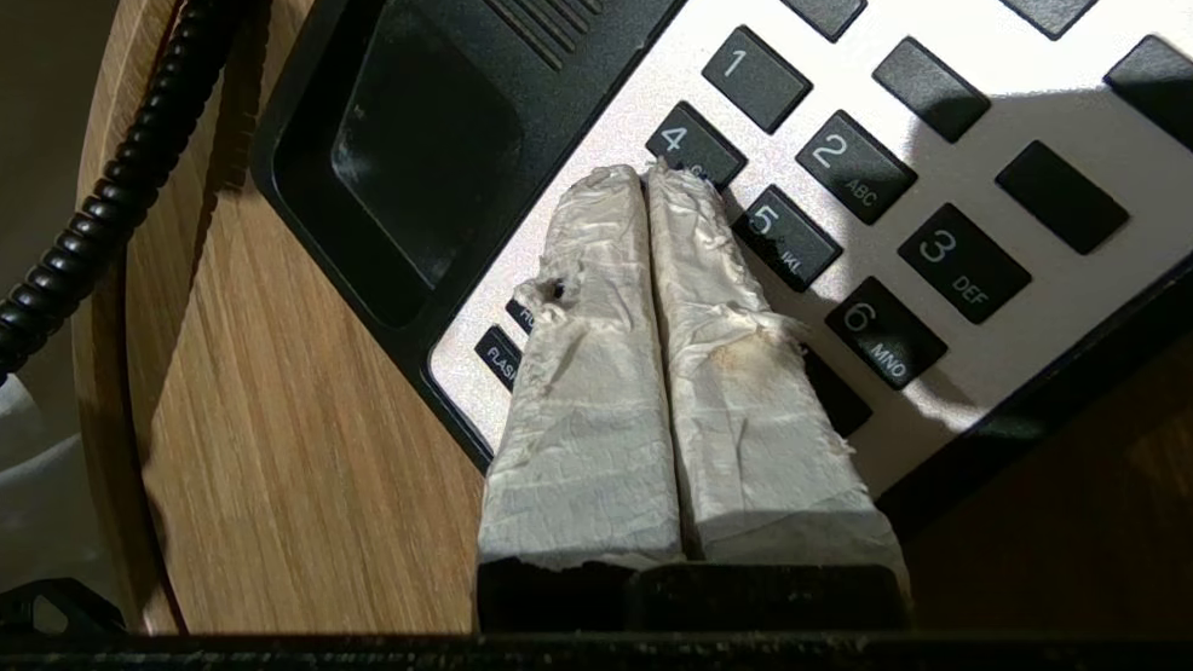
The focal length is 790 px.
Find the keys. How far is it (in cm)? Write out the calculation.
Position in the image: (856, 158)
Edge pixels: (818, 132), (893, 202)
Span in the image = √((893 − 818)² + (202 − 132)²) = 103 px
True span ≈ 1.5 cm
Distance from the camera = focal length × true span ÷ span in the image = 790 × 1.5 ÷ 103 = 11.5 cm
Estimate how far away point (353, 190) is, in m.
0.18
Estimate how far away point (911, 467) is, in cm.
11.7
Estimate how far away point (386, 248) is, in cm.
17.3
